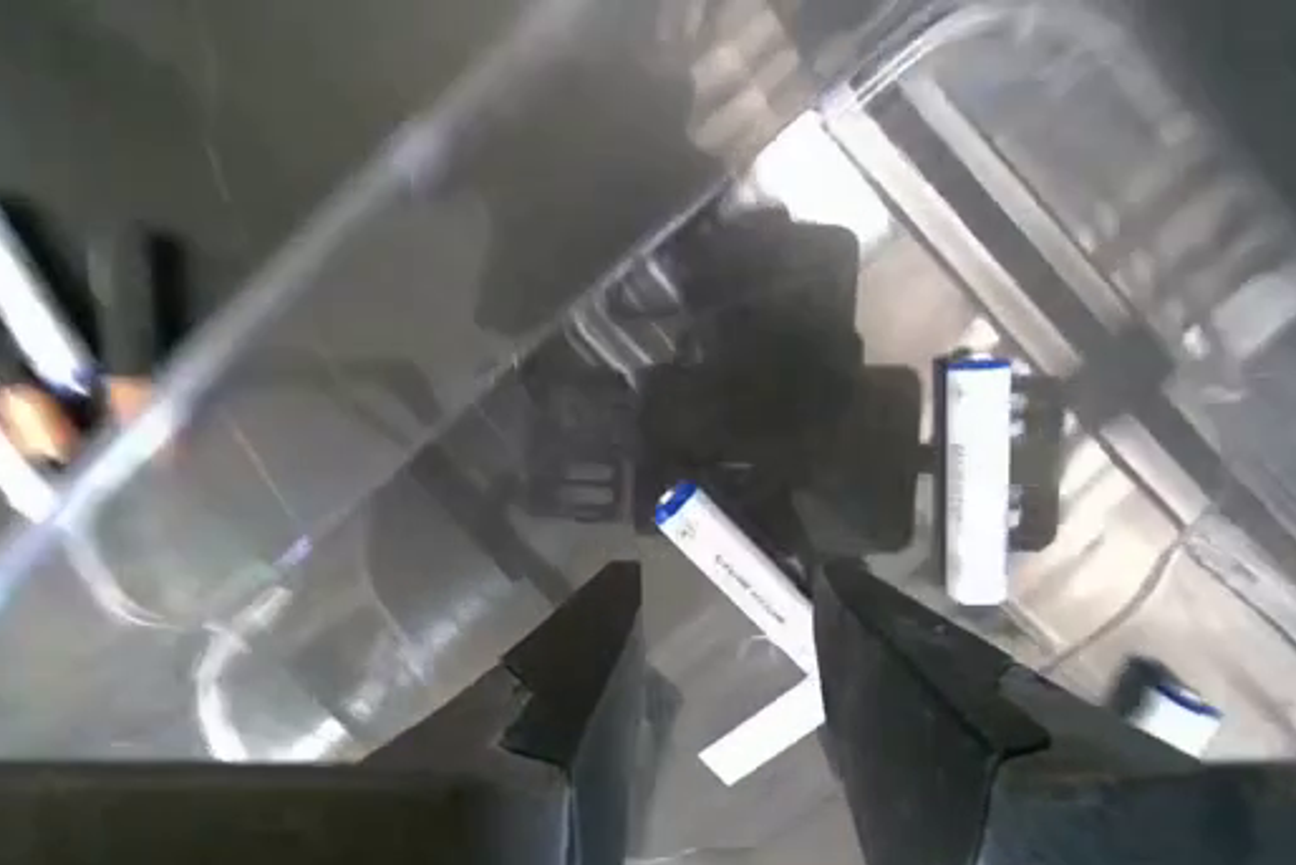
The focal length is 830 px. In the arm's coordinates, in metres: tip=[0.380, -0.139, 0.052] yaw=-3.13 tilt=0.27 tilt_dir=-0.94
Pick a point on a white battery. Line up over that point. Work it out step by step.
White battery: at (734, 578)
Going straight down, the gripper lands at: (740, 528)
Offset right in the image: about -0.001 m
Offset up in the image: about -0.010 m
Image right, in the arm's axes = (cos(yaw), sin(yaw)) = (cos(-3.13), sin(-3.13)) = (-1.000, -0.012)
Image up, in the arm's axes = (-sin(yaw), cos(yaw)) = (0.012, -1.000)
Move = offset right * image right + offset up * image up = -0.001 * (-1.000, -0.012) + (-0.010) * (0.012, -1.000) = (0.001, 0.010) m
New position = tip + move = (0.380, -0.139) + (0.001, 0.010) = (0.381, -0.129) m
Length of the move = sqrt(0.001^2 + 0.010^2) = 0.010 m
Lined up to begin with (within 0.02 m)? 0.010 < 0.02, so yes
